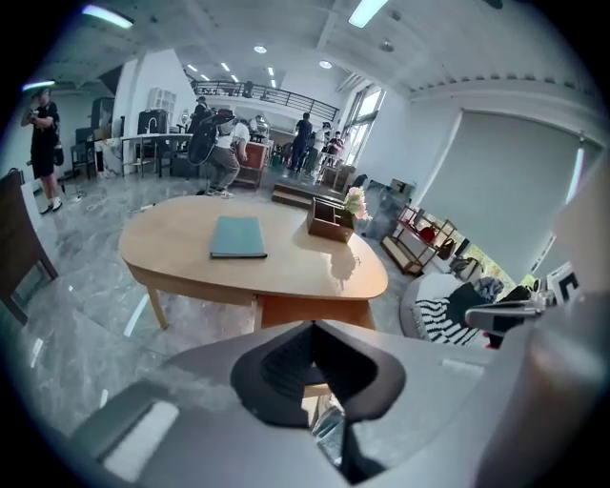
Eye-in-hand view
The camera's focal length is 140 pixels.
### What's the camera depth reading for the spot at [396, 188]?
Looking through the camera, the spot at [396, 188] is about 1.98 meters away.

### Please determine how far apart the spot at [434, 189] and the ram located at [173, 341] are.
I don't see the ram anywhere in the frame.

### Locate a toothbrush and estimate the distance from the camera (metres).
I can't find the toothbrush in this picture.

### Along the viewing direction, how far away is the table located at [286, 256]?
In camera coordinates, the table located at [286, 256] has a depth of 0.42 meters.

